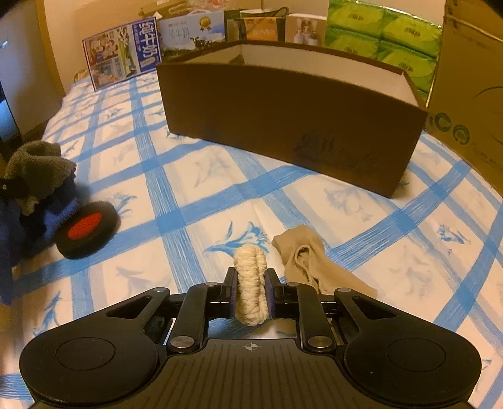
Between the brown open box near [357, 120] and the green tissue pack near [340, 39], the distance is 14.7 inches.
